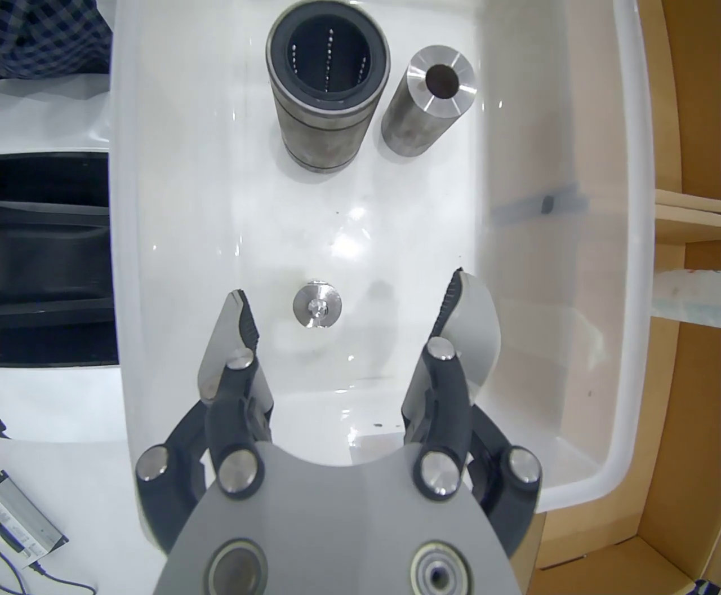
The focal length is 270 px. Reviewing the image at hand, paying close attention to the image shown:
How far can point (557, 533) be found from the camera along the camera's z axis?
226 mm

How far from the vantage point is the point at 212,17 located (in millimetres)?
160

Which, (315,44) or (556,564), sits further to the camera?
(556,564)

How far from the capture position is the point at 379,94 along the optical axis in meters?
0.112

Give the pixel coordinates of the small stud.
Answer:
(318, 305)

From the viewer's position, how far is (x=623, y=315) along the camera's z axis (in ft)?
0.335

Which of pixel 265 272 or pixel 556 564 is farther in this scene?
pixel 556 564

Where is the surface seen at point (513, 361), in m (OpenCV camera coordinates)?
(0.108, 0.047, 0.169)

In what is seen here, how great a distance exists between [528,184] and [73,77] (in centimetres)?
61.1

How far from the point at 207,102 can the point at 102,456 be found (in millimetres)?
1031

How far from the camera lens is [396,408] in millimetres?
196

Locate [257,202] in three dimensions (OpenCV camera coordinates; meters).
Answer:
(-0.058, -0.056, 0.176)

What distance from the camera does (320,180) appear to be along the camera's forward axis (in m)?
0.179

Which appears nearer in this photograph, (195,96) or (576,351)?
(576,351)

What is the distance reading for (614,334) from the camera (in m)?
0.107

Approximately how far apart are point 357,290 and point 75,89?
53.0 centimetres

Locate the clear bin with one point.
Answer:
[632,169]

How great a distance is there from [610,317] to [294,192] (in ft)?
0.596

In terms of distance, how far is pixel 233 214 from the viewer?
0.174 meters
